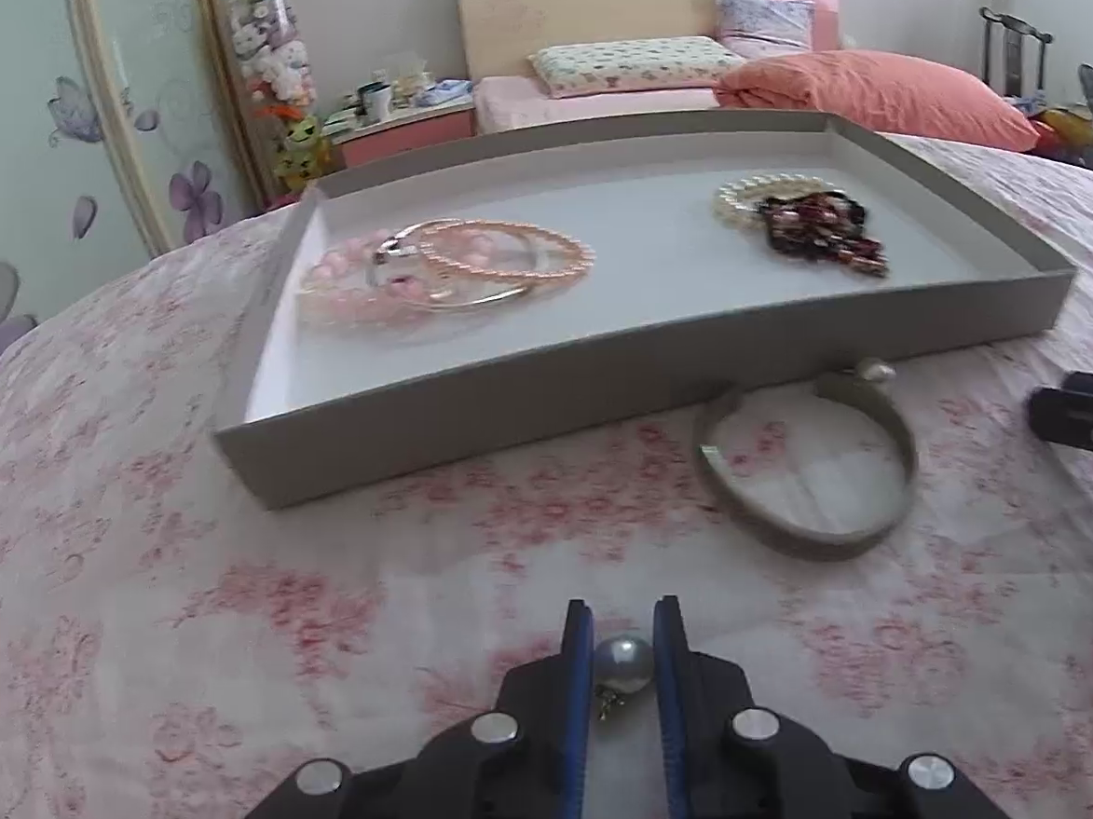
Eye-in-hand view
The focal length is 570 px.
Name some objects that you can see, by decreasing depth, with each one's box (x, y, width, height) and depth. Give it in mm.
pink nightstand: [333, 96, 142, 72]; 1477 mm
white patterned pillow: [531, 36, 214, 62]; 1393 mm
coral pillow: [715, 50, 323, 102]; 927 mm
white pearl bracelet: [714, 173, 127, 54]; 250 mm
dark red beaded bracelet: [758, 191, 130, 85]; 232 mm
pink beaded bracelet: [417, 220, 177, 65]; 227 mm
pink beaded bracelet: [297, 220, 234, 104]; 225 mm
silver bangle: [366, 218, 166, 94]; 217 mm
white grey tray: [216, 110, 857, 397]; 208 mm
silver bangle: [693, 360, 226, 200]; 171 mm

